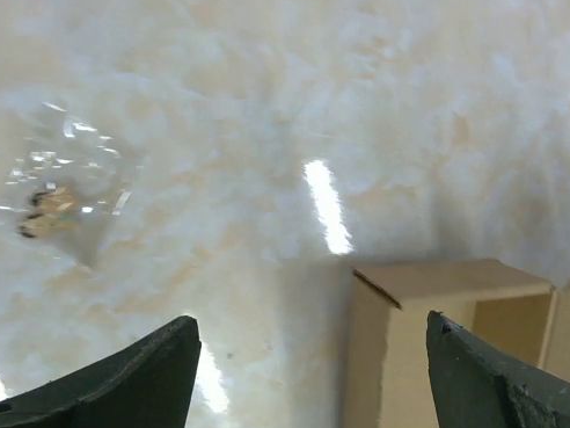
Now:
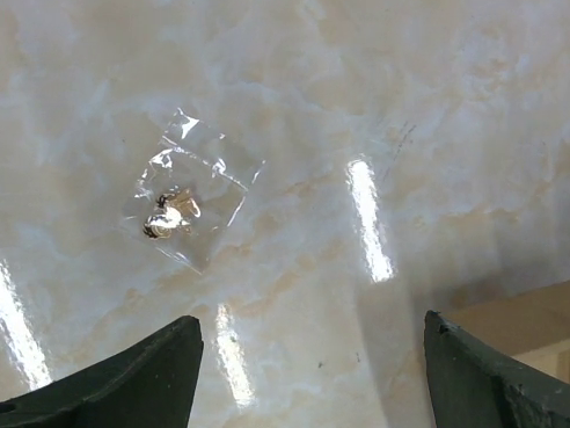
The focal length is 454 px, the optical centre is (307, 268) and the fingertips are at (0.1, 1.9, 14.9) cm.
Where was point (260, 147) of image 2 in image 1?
[140, 138]
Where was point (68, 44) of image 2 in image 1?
out of view
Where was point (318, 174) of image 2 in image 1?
[205, 161]
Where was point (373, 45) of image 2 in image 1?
[249, 28]
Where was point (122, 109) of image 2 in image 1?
out of view
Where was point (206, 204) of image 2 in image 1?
[88, 200]
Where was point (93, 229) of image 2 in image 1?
out of view
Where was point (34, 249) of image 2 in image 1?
out of view
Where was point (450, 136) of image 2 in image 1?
[339, 115]
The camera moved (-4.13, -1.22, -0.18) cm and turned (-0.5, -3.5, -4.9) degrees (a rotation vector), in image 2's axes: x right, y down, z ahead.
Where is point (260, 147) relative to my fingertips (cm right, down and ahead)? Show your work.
Match in image 1: (140, 138)
Lens distortion: small
Corrected for the turn = (140, 138) rotated by (0.5, 3.5, 4.9) degrees = (182, 124)
Shift in x = 182 - 260 = -78 px
Pixels from centre = 182 - 307 = -125 px
Depth = (focal length * move right - pixels from centre * move ahead) / shift = (454 * (-4.13) - (-125) * (-0.18)) / (-78) = (-1875.02 - 22.5) / (-78) = -1897.52 / (-78) = 24.3 cm
Right of the camera = (x - centre x) * depth / focal length = (260 - 307) * 24.3 / 454 = -2.5 cm
Down from the camera = (y - centre y) * depth / focal length = (147 - 268) * 24.3 / 454 = -6.5 cm
Offset = (right, down, depth) - fingertips = (-2.5, -6.5, 24.3) - (0.1, 1.9, 14.9) = (-2.6, -8.4, 9.4) cm
Between the fingers? no
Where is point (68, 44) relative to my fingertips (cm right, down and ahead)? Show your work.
Match in image 1: out of view, so can't triangulate
Depth by eye ~ 21.1 cm
Right of the camera = (x - centre x) * depth / focal length = (68 - 307) * 21.1 / 454 = -11.1 cm
Down from the camera = (y - centre y) * depth / focal length = (44 - 268) * 21.1 / 454 = -10.4 cm
Offset = (right, down, depth) - fingertips = (-11.1, -10.4, 21.1) - (0.1, 1.9, 14.9) = (-11.2, -12.3, 6.2) cm
Between the fingers? no
